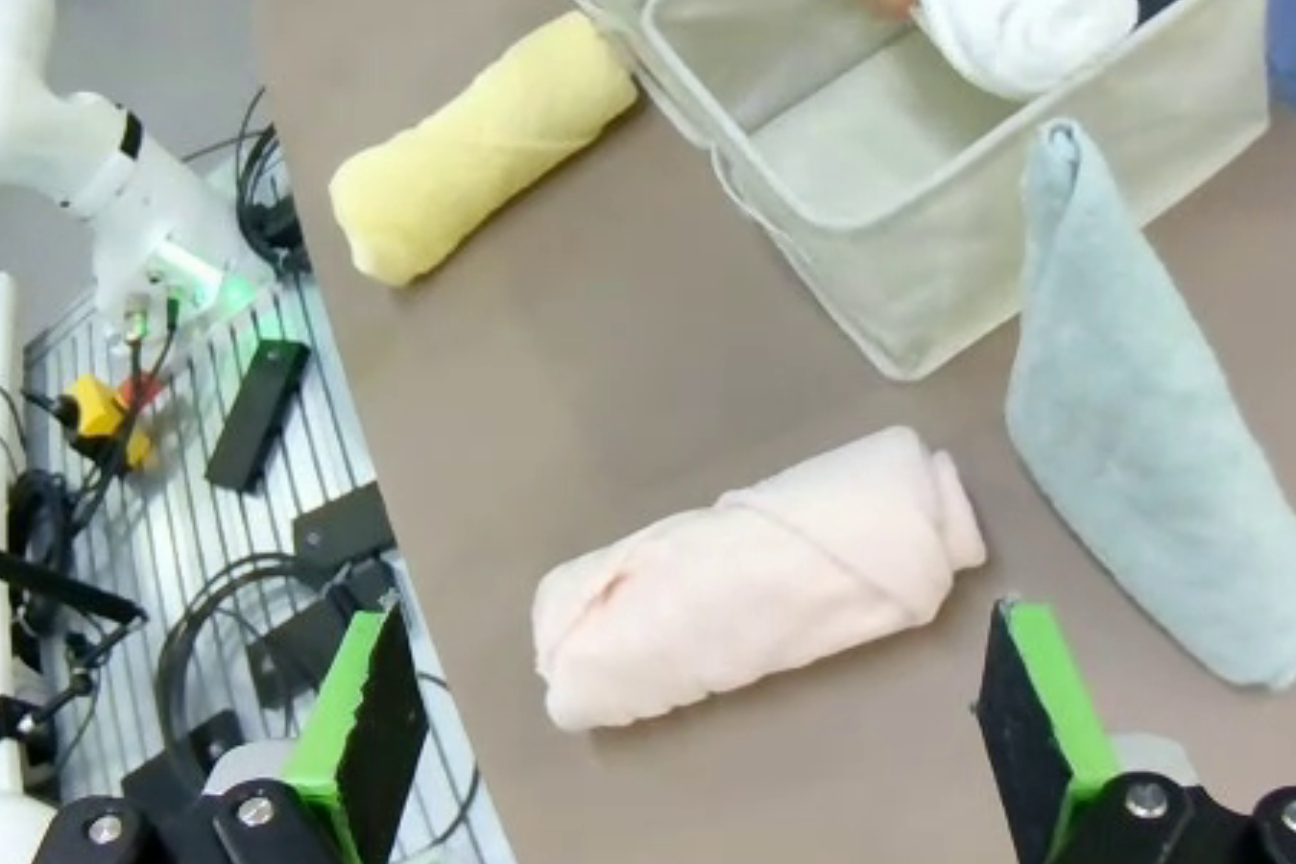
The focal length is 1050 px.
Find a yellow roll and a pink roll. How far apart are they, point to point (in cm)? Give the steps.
Yellow roll: pixel (410, 194), depth ≈ 67.2 cm
Pink roll: pixel (822, 560), depth ≈ 44.4 cm
Gap across the image ≈ 30.8 cm
Depth gap = 67.2 − 44.4 = 22.8 cm
Straight-line distance = √(gap across the image² + depth gap²) = √(30.8² + 22.8²) = 38.3 cm
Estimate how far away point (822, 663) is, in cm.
49.5
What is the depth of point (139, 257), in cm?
96.4
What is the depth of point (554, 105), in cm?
67.2
